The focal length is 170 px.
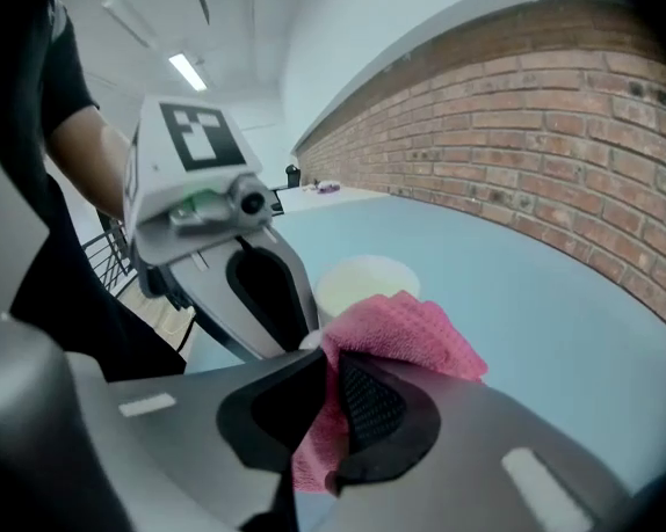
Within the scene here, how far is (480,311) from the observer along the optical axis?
194mm

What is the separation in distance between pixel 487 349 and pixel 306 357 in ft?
0.66

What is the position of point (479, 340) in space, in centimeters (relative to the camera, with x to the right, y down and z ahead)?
(17.1, 8.7, 16.1)

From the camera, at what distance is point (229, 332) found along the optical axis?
82 mm

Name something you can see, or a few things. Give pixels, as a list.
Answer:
- cloth (407,330)

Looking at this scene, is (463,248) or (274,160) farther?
(274,160)

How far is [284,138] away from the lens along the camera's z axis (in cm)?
312.5

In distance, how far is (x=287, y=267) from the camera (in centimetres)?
13.2

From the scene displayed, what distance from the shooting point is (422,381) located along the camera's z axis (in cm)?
6.4

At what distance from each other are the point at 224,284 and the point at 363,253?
313 mm

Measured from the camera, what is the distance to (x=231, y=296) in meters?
0.09

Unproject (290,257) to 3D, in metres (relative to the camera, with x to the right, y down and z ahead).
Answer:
(-0.034, -0.007, 0.140)

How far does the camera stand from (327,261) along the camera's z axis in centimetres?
36.6

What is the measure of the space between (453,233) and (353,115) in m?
1.17

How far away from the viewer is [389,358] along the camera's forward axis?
89mm

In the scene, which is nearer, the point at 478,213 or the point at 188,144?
the point at 188,144

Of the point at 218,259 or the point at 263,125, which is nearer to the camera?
the point at 218,259

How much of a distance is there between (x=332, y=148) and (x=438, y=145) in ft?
4.25
